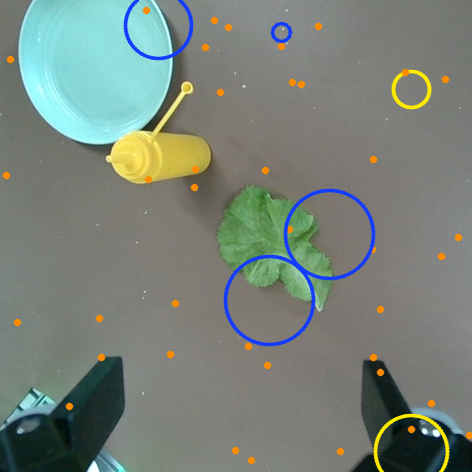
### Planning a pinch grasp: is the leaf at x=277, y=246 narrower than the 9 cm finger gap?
No

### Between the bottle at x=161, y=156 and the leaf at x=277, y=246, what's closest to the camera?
The bottle

